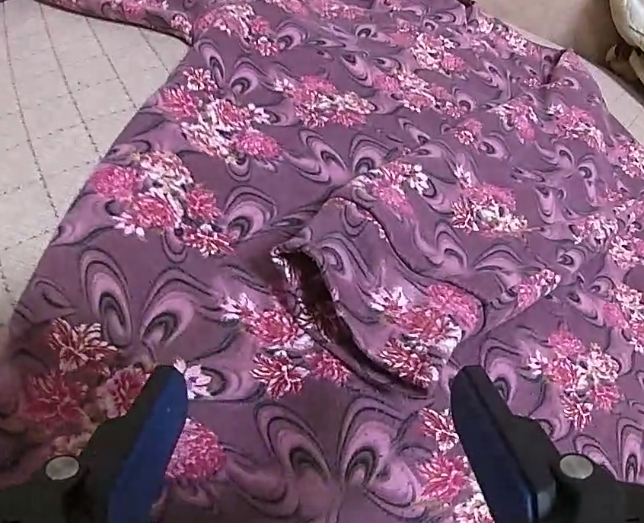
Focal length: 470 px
(1) Work out how far the purple floral long-sleeved garment at pixel (339, 164) is from point (621, 33).
Solution: 0.525 metres.
(2) At what distance from the camera does the purple floral long-sleeved garment at pixel (339, 164) appear?
Solution: 0.254 metres.
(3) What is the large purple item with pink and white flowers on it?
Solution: It is a piece of clothing with sleeves.
(4) Find the distance between point (604, 36) and the camera.
Solution: 0.529 metres.
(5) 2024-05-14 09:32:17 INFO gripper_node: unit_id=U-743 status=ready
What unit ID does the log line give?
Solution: The unit ID in the log line is U-743.
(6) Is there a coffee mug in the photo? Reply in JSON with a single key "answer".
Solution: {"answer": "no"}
(7) Which is more close to camera, point (627, 85) or point (234, 49)?
Solution: Point (234, 49).
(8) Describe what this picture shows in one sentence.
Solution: A purple garment with pink and white flowers and swirling patterns is spread out on a pale quilted surface, with two dark gripper fingers at the bottom of the view.
